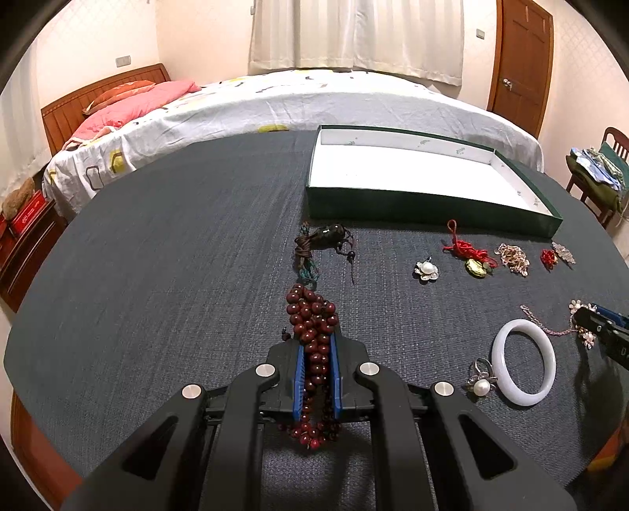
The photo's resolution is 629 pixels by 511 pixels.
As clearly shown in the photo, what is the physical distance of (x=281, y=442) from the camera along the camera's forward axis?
10.3 cm

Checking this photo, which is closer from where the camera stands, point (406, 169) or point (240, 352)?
point (240, 352)

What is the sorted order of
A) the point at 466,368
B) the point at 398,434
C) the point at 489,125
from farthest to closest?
the point at 489,125
the point at 466,368
the point at 398,434

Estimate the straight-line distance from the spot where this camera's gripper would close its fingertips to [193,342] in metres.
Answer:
0.089

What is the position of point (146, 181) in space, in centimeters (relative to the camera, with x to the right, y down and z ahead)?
(-31.8, -15.3, 34.7)

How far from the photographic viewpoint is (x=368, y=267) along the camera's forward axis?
7.39 inches

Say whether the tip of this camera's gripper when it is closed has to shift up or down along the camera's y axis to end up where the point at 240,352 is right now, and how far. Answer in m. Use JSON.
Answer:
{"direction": "down", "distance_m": 0.022}

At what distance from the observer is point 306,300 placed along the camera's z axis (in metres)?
0.108

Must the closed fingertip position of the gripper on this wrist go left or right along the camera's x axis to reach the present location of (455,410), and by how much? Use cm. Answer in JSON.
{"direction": "right", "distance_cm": 4.0}

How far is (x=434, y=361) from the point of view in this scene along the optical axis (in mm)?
132

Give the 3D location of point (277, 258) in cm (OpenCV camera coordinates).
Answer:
(-3.3, -0.4, 19.6)

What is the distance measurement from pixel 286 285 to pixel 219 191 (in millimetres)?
183

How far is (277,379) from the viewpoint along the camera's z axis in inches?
2.89

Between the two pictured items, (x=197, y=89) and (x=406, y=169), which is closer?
(x=406, y=169)

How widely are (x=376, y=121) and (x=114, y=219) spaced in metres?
0.575

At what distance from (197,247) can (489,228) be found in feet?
0.994

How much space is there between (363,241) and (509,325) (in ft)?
0.471

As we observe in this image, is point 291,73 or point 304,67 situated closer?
point 291,73

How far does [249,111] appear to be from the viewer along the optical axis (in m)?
0.501

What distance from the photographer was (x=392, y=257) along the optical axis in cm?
19.4

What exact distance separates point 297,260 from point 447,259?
5.14 inches

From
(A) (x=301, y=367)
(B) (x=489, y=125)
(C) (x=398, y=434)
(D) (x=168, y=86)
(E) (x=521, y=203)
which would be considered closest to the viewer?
(C) (x=398, y=434)

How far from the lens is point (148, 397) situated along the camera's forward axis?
113mm

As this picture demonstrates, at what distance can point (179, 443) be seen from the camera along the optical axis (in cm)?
4.0

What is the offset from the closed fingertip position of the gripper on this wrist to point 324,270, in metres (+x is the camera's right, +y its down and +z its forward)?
(0.005, -0.029, 0.056)

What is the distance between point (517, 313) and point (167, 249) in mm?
331

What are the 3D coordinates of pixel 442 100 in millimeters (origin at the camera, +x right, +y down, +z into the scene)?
(320, -417, 454)
